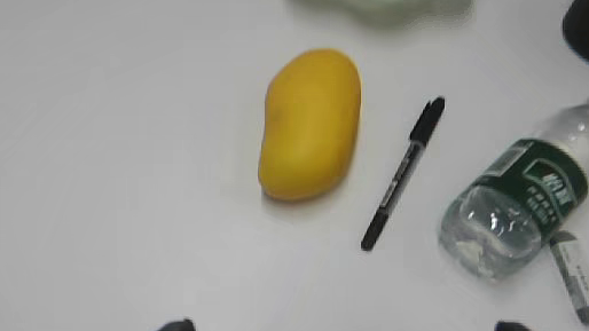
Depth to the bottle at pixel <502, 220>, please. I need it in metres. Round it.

About 0.33 m.

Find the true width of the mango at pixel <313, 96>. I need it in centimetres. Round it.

About 6 cm.

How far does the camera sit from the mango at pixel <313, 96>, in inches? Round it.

About 14 in.

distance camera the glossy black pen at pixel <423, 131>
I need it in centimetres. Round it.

About 41 cm.

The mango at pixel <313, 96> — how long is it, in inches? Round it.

About 4 in.

